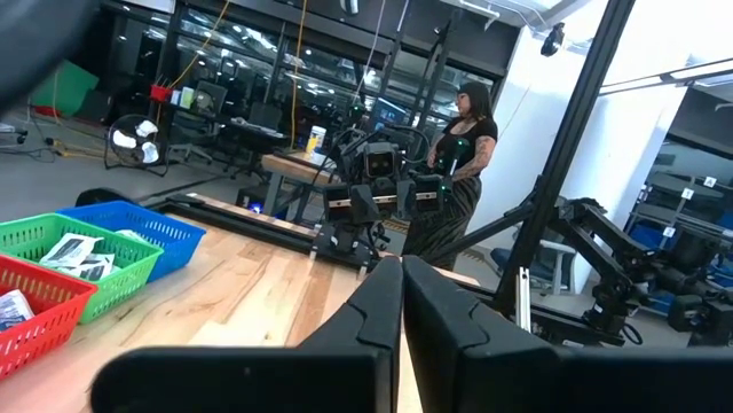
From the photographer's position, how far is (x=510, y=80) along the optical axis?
4.242 m

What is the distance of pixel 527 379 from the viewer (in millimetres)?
40

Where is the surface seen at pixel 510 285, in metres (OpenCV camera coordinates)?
(0.296, 0.157, 0.776)

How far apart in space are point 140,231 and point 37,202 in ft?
8.950

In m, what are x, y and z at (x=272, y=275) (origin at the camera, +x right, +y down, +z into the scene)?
(-0.162, 0.110, 0.620)

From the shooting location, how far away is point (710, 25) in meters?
2.935

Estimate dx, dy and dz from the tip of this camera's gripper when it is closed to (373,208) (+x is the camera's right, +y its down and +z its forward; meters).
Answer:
(-0.003, -0.022, 0.433)

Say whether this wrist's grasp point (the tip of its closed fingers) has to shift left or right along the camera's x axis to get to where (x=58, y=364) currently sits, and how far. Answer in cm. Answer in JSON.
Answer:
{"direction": "left", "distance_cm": 28.0}

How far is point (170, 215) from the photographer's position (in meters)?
0.739

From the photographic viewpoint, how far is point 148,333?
392 mm

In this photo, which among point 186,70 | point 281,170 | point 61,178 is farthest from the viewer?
point 186,70

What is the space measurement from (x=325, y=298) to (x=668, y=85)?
4.530 metres

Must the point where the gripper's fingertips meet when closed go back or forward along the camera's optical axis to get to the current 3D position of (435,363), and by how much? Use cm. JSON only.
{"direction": "back", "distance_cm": 3.6}

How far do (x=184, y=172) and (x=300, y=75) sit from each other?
72.01 inches

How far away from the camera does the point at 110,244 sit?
17.98 inches

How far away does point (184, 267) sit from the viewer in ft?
1.819

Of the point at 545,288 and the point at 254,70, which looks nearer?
the point at 545,288

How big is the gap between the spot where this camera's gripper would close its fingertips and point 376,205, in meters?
0.440

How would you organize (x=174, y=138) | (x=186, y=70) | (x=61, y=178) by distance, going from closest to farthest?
(x=61, y=178)
(x=186, y=70)
(x=174, y=138)

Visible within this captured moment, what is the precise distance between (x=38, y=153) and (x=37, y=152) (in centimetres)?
1.5

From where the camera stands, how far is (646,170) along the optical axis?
3.925 m

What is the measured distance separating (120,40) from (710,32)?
231.63 inches

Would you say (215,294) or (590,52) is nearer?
(215,294)

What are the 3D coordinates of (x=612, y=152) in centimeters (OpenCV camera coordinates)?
(259.9, -61.9, 393.2)

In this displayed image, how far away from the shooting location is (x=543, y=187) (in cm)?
73.2

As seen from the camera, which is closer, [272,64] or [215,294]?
[215,294]

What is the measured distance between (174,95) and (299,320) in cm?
437.6
